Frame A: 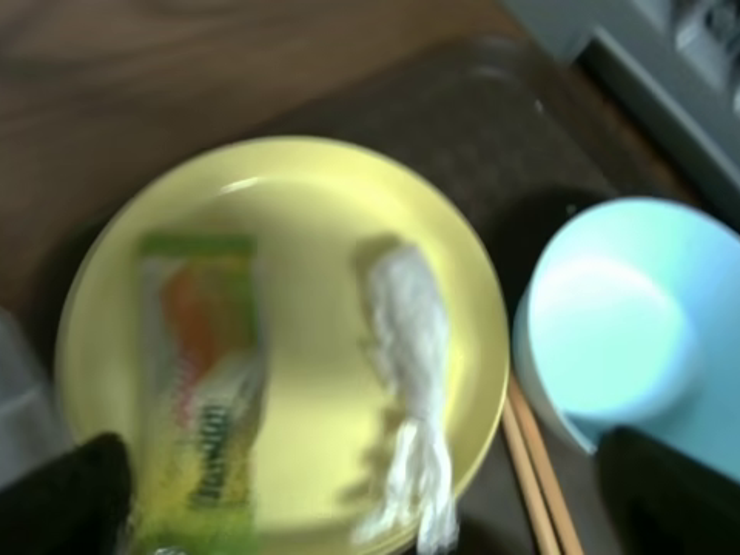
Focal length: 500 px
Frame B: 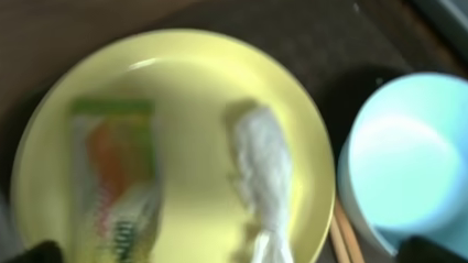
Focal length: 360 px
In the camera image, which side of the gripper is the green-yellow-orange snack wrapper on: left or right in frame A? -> left
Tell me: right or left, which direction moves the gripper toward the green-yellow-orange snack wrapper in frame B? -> left
